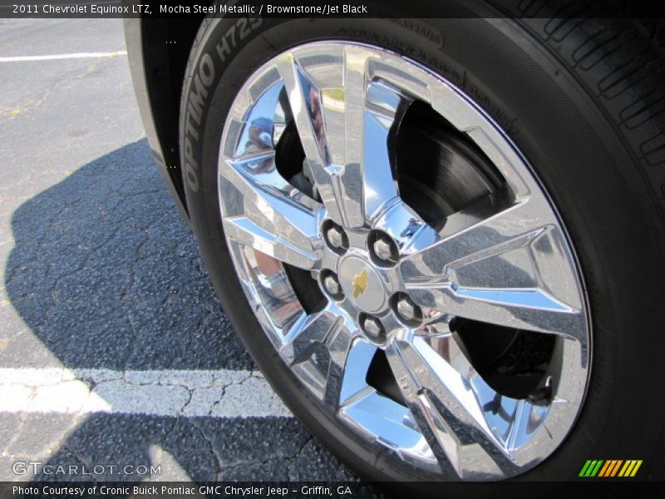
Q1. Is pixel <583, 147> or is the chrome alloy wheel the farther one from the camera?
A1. The chrome alloy wheel is further away.

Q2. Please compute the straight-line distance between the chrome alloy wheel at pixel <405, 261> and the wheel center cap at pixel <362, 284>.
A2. 7.0 centimeters or so.

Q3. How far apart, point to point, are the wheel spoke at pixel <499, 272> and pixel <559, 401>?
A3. Around 13.4 centimeters.

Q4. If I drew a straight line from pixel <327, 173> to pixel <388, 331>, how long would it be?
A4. About 18.5 centimeters.

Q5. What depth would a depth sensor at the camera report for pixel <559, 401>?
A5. 89.7 centimeters, roughly.

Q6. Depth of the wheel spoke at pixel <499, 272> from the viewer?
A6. The depth is 90.0 centimeters.

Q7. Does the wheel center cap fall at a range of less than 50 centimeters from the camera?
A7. No.

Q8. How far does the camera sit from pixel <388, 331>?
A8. It's 102.8 centimeters away.

